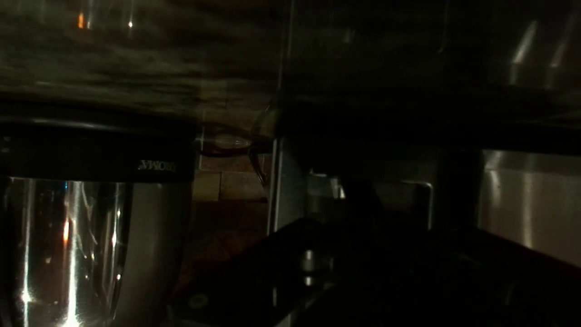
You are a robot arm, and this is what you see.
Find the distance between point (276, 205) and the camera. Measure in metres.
About 0.167 metres
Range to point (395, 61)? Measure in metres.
About 0.088 metres
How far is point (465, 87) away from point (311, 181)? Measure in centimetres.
About 8.1 centimetres
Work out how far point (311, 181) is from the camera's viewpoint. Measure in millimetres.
About 165 millimetres
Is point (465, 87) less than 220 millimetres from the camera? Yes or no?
Yes
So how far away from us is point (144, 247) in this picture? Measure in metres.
About 0.281 metres
